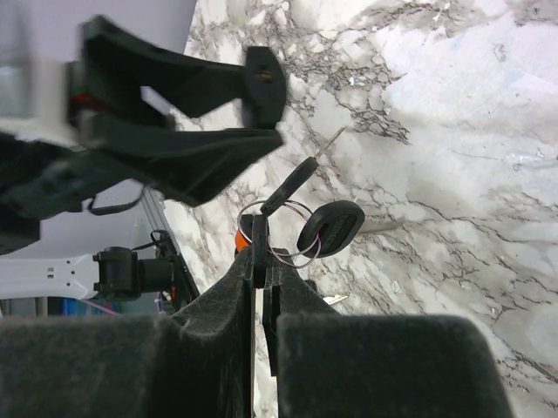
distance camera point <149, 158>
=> 20.0 cm
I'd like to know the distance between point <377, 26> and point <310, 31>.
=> 9.4 cm
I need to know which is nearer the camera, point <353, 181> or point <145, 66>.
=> Point <145, 66>
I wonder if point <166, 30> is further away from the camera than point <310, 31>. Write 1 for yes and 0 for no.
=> 1
